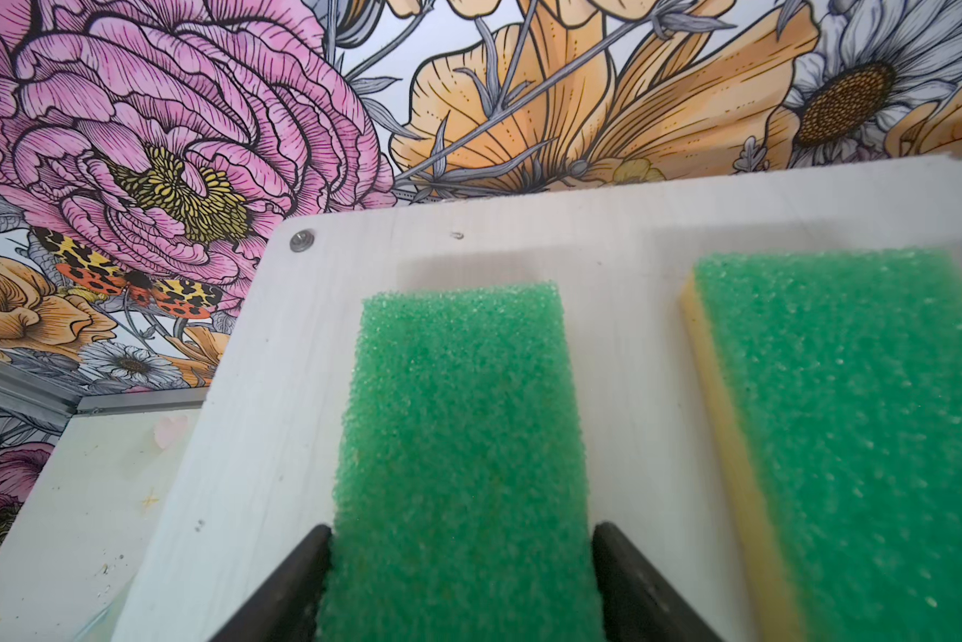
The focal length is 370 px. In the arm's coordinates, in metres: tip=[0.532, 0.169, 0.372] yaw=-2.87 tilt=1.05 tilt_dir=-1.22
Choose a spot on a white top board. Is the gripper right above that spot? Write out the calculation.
White top board: pixel (616, 244)
Where the gripper would land: (465, 549)
Error right in the image ≈ 0.066 m
Error up in the image ≈ 0.104 m
Image right, in the arm's axes = (cos(yaw), sin(yaw)) = (cos(-2.87), sin(-2.87)) = (-0.963, -0.268)
Image up, in the arm's axes = (-sin(yaw), cos(yaw)) = (0.268, -0.963)
Move = error right * image right + error up * image up = 0.066 * (-0.963, -0.268) + 0.104 * (0.268, -0.963) = (-0.036, -0.118) m
Target = tip + move = (0.532, 0.169) + (-0.036, -0.118) = (0.496, 0.051) m
Distance to move = sqrt((-0.036)^2 + (-0.118)^2) = 0.123 m
Lined up (within 0.02 m)? 0.123 >= 0.02, so no
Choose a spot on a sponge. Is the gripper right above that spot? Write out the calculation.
Sponge: pixel (844, 346)
Where the gripper would land: (465, 549)
Error right in the image ≈ 0.108 m
Error up in the image ≈ 0.042 m
Image right, in the arm's axes = (cos(yaw), sin(yaw)) = (cos(-2.87), sin(-2.87)) = (-0.963, -0.268)
Image up, in the arm's axes = (-sin(yaw), cos(yaw)) = (0.268, -0.963)
Move = error right * image right + error up * image up = 0.108 * (-0.963, -0.268) + 0.042 * (0.268, -0.963) = (-0.093, -0.069) m
Target = tip + move = (0.532, 0.169) + (-0.093, -0.069) = (0.439, 0.100) m
Distance to move = sqrt((-0.093)^2 + (-0.069)^2) = 0.116 m
Lined up (within 0.02 m)? 0.116 >= 0.02, so no
